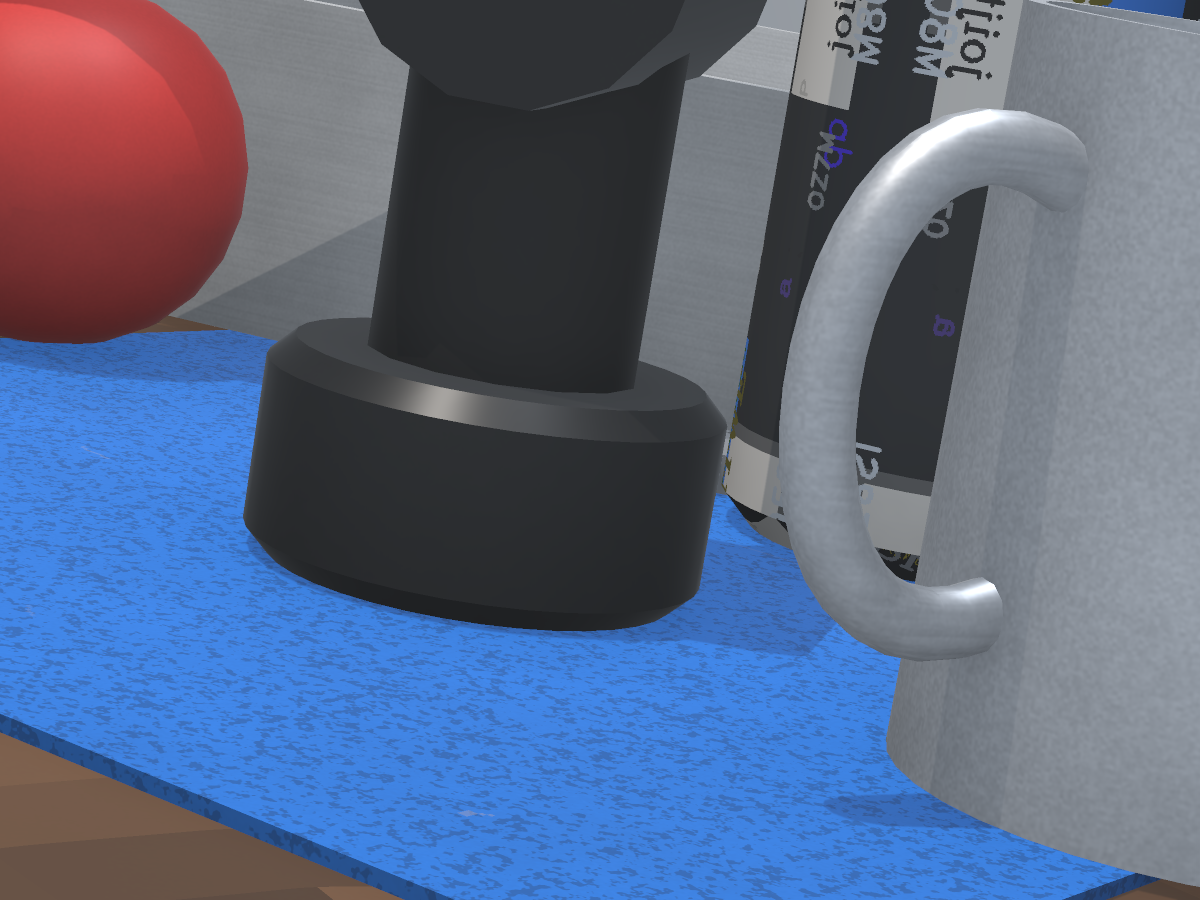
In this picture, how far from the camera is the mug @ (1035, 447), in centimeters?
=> 41.8
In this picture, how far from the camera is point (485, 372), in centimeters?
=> 49.0
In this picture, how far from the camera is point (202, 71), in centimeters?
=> 64.1
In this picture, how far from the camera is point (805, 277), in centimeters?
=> 56.6
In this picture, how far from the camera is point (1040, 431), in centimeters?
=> 41.7
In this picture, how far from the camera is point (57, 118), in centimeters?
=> 61.7
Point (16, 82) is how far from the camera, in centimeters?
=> 61.8
